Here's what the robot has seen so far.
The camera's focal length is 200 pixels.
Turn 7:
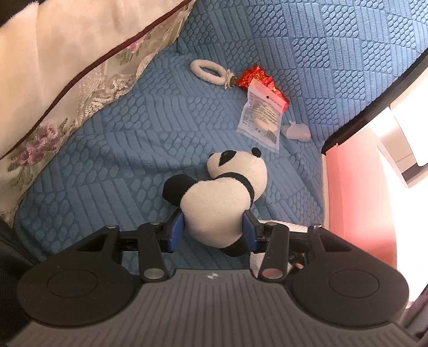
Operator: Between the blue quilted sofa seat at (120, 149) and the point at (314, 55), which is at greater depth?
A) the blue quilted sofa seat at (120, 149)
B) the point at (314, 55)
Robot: B
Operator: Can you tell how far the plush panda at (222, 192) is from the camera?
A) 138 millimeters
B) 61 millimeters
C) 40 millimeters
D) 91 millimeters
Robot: A
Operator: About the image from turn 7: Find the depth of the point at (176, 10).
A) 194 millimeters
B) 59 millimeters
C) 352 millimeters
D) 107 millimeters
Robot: A
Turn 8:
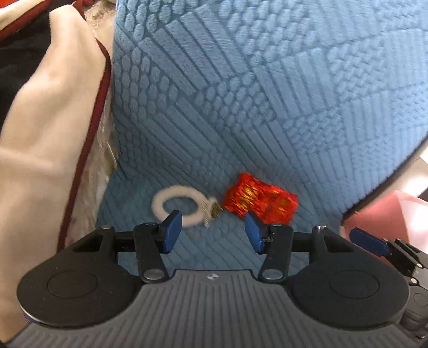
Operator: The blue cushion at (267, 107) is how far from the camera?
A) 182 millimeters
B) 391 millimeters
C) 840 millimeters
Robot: A
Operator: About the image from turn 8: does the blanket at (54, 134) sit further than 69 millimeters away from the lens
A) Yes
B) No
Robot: A
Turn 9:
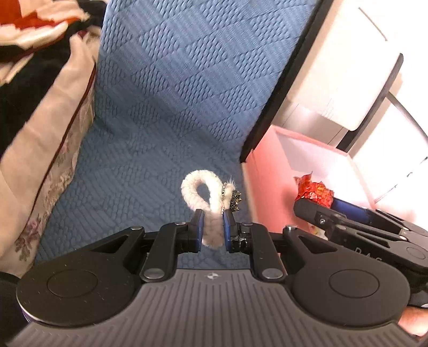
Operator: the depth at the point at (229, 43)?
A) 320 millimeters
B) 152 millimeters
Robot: A
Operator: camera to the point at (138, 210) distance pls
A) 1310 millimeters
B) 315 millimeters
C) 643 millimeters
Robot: B
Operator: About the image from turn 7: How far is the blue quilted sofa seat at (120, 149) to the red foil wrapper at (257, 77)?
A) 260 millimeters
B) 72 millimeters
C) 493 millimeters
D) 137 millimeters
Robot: A
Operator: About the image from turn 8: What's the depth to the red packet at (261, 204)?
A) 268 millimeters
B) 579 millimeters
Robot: A
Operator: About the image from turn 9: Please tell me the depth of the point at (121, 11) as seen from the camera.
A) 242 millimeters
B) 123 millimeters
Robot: A
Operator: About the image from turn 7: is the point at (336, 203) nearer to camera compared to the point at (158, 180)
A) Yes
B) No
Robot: B
